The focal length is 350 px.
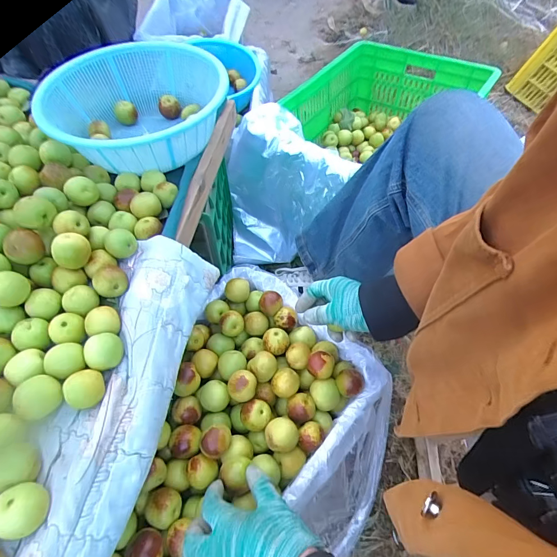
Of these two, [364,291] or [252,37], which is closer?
[364,291]

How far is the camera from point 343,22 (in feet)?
5.588

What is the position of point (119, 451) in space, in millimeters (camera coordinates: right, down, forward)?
(-146, 158, 322)

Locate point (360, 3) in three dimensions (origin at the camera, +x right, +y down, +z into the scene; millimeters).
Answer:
(403, -1350, 1725)

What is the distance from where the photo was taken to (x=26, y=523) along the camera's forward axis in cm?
26.9

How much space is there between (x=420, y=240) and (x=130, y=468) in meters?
0.359

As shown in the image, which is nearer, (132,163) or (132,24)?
(132,163)

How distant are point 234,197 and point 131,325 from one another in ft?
1.688

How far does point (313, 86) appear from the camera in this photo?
84.5 cm

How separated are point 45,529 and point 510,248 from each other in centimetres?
39.0

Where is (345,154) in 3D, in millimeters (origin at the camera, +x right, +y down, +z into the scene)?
(178, -332, 941)

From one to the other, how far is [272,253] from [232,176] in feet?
0.676

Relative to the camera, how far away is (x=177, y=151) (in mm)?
497

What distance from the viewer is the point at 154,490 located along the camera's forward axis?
0.409 m

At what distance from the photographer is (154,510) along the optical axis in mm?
390

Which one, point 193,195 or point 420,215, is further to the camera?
point 193,195

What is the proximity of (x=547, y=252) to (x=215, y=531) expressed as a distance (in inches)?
13.71

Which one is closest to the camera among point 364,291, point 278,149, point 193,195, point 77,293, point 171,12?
point 77,293

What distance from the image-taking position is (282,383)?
18.24 inches

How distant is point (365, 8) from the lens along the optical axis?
165.7 centimetres

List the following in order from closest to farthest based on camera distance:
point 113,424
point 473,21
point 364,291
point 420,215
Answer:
point 113,424, point 420,215, point 364,291, point 473,21

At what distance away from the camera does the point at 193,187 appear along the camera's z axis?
0.501 metres

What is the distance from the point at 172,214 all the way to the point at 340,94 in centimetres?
78.1
